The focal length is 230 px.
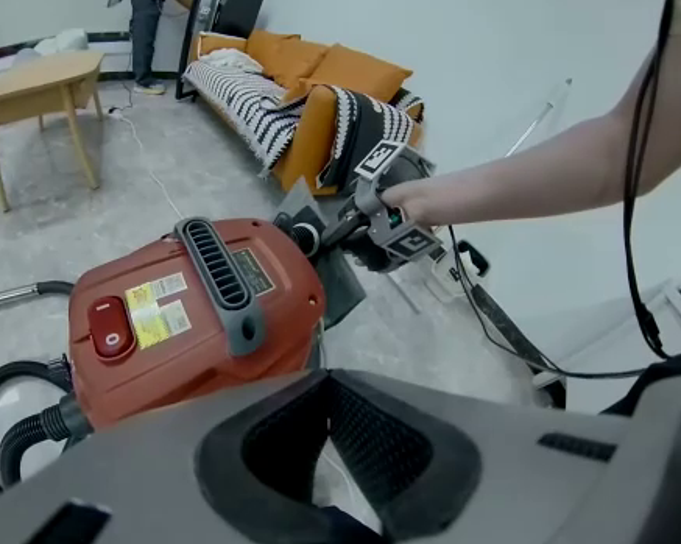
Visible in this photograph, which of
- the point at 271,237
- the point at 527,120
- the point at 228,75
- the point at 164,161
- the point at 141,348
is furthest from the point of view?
the point at 228,75

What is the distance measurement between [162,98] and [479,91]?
2241 mm

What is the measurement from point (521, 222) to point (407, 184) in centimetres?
99.7

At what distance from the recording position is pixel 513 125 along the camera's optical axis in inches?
31.69

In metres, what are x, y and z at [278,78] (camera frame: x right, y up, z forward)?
(-0.368, 1.189, 1.155)

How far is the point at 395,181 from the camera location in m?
0.298

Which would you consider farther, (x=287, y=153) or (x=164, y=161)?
(x=164, y=161)

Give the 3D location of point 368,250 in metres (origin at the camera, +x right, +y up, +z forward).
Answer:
(0.041, 0.032, 0.340)

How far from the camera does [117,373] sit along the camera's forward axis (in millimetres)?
131

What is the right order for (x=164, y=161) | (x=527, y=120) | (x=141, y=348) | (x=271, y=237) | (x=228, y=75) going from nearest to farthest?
1. (x=141, y=348)
2. (x=271, y=237)
3. (x=527, y=120)
4. (x=164, y=161)
5. (x=228, y=75)

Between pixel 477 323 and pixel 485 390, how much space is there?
35.8 centimetres

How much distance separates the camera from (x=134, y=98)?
119.2cm

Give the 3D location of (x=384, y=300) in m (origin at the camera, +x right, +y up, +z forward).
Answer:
(0.174, -0.112, 0.932)

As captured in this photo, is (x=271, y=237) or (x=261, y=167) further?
(x=261, y=167)

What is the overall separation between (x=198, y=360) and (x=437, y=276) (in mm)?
1036

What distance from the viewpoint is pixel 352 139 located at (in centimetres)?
73.4

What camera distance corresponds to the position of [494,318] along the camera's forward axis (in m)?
1.146

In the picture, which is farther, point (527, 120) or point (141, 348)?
point (527, 120)

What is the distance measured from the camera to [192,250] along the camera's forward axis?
0.178 m

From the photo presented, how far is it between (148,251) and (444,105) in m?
1.320

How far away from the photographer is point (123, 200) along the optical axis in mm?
677

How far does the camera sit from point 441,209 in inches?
9.99

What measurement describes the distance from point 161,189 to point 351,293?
3.126ft
